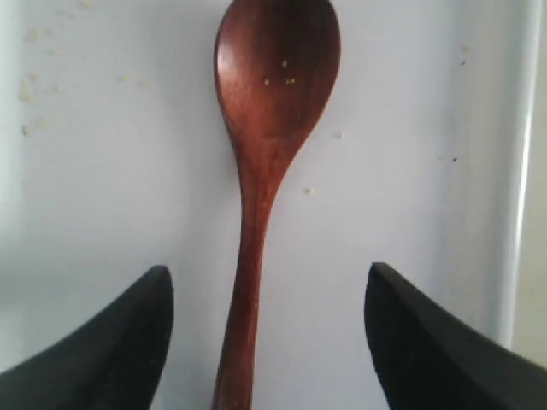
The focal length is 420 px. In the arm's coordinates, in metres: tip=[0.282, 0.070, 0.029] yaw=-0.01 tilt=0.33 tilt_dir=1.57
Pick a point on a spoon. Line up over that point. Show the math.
Spoon: at (278, 46)
Spot straight below the gripper: (268, 267)
Gap right in the picture: about 0.001 m
Gap up in the picture: about 0.079 m
Picture right, in the arm's axes = (cos(yaw), sin(yaw)) = (cos(-0.01), sin(-0.01)) = (1.000, -0.010)
Picture up, in the arm's axes = (-sin(yaw), cos(yaw)) = (0.010, 1.000)
Move = gap right * picture right + gap up * picture up = 0.001 * (1.000, -0.010) + 0.079 * (0.010, 1.000) = (0.002, 0.079) m
Target = tip + move = (0.282, 0.070) + (0.002, 0.079) = (0.284, 0.149) m
Distance to move = sqrt(0.002^2 + 0.079^2) = 0.079 m
Already lined up (within 0.02 m)? 0.079 >= 0.02, so no
